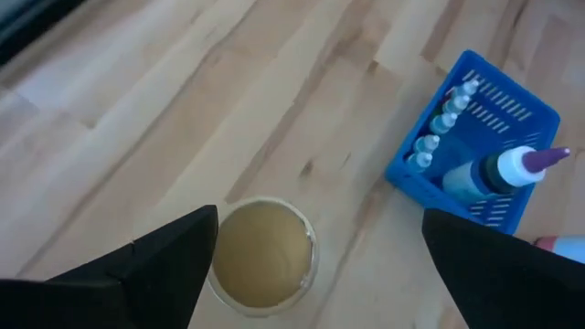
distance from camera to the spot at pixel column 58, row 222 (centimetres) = 23.4
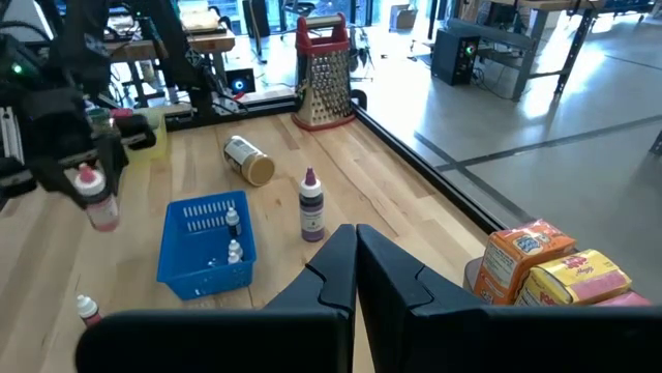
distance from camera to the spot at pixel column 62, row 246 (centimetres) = 49.9
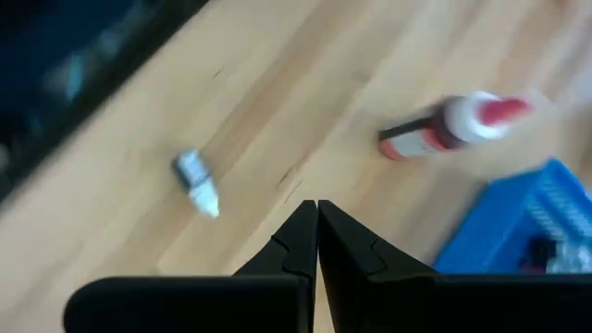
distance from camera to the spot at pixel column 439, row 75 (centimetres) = 28.1
